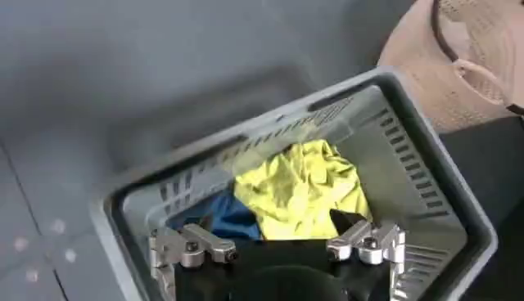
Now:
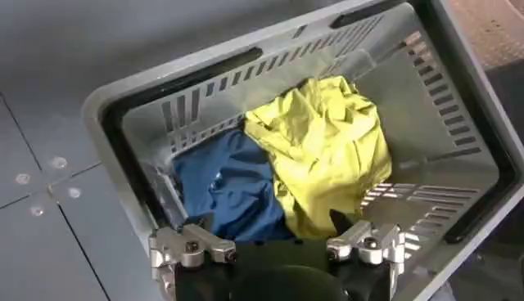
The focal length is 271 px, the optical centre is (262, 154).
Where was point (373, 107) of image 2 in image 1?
[353, 169]
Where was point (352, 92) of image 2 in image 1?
[334, 155]
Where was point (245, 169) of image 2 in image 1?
[234, 231]
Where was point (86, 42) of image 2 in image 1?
[92, 112]
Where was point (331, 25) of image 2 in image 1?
[308, 110]
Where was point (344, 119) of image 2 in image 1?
[325, 183]
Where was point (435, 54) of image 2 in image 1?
[402, 128]
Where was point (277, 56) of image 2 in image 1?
[261, 136]
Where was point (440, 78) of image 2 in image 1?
[408, 148]
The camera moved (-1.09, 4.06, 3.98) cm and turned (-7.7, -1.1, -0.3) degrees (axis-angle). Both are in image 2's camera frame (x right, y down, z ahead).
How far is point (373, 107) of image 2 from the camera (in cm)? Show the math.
Match in image 1: (353, 169)
Lens distortion: small
Without the rotation = (353, 169) rotated by (7.7, 1.1, 0.3) degrees = (359, 133)
Parallax in y = 133 - 107 = 26 px
Pixels from centre = 133 - 154 = -21 px
Depth = (focal length × move down - pixels from centre × move ahead) / parallax = (271 × 4.06 - (-21) × 3.98) / 26 = (1100.26 - (-83.58)) / 26 = 1183.84 / 26 = 45.5 cm
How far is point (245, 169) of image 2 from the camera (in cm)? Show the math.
Match in image 1: (234, 231)
Lens distortion: small
Without the rotation = (234, 231) rotated by (7.7, 1.1, 0.3) degrees = (240, 193)
Parallax in y = 193 - 169 = 24 px
Pixels from centre = 193 - 154 = 39 px
Depth = (focal length × move down - pixels from centre × move ahead) / parallax = (271 × 4.06 - 39 × 3.98) / 24 = (1100.26 - 155.22) / 24 = 945.04 / 24 = 39.4 cm
